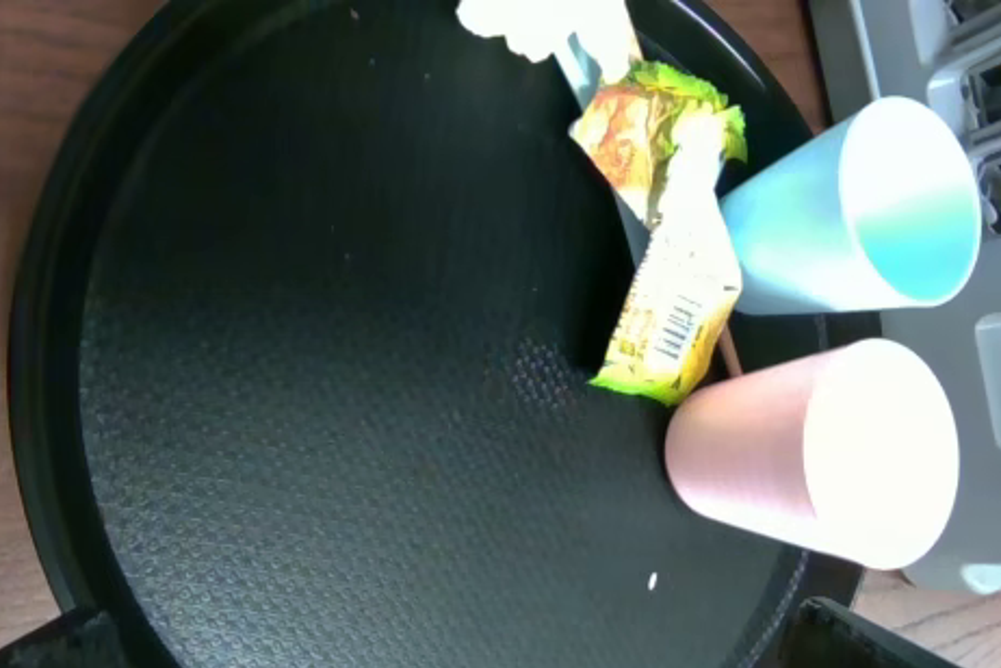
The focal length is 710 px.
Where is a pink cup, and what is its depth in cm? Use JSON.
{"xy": [811, 445], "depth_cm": 22.3}
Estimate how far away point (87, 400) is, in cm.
21.5
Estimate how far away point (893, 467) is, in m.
0.239
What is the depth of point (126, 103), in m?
0.214
